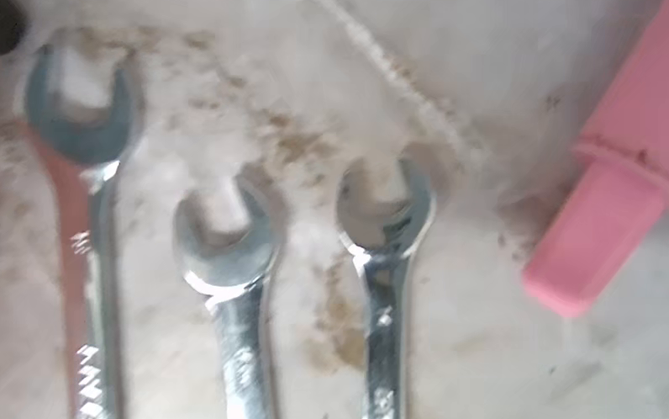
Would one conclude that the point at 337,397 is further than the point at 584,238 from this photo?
Yes

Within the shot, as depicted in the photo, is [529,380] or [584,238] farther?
[529,380]

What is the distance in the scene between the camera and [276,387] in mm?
177

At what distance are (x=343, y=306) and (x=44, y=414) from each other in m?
0.11

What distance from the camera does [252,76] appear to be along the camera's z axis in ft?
0.57

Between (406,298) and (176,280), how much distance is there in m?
0.07

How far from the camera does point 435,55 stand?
0.568 ft

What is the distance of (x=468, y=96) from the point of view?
0.17m

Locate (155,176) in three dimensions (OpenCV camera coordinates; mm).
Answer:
(-57, -9, 176)

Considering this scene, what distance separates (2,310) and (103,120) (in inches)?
2.72

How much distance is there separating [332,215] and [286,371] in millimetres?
49

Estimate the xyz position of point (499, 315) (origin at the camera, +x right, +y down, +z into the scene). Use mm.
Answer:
(50, 31, 176)

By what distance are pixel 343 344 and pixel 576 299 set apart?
0.221ft

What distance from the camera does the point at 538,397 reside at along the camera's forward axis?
17.6cm

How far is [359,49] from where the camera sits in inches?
6.83

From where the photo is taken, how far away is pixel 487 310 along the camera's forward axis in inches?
6.91

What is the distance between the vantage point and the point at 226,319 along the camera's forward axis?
176 mm

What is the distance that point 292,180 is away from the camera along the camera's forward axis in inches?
6.89

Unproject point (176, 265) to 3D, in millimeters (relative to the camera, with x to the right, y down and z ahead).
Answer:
(-51, 17, 176)

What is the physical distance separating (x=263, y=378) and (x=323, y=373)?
1.9cm

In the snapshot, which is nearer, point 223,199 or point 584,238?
point 584,238
